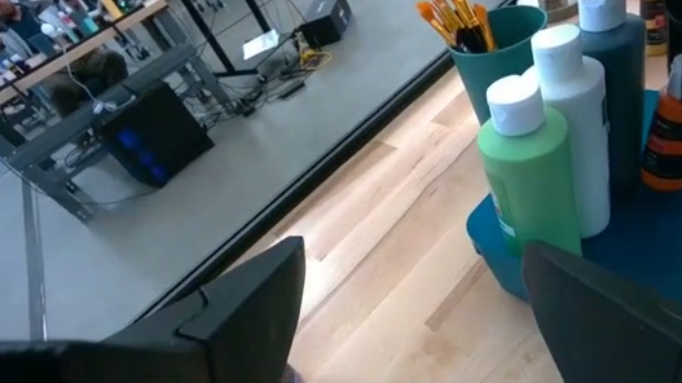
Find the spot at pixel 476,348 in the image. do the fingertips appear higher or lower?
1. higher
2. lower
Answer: 1.
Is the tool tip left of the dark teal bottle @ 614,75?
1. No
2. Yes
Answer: 2.
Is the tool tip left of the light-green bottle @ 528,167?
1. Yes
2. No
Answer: 1.
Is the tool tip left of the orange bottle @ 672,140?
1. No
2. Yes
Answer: 2.
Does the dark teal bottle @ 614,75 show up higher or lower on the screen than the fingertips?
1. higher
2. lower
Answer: 1.
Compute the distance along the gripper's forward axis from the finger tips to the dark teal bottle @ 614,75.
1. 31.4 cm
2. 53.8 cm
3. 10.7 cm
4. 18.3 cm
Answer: 4.
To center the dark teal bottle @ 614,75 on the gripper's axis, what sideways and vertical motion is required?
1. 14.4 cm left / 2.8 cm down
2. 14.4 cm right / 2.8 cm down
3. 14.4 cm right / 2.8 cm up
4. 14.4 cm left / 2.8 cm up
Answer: 3.
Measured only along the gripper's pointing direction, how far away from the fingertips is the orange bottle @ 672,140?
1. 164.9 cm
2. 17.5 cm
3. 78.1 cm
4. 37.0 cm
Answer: 2.
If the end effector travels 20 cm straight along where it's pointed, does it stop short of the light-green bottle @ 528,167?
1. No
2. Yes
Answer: 1.
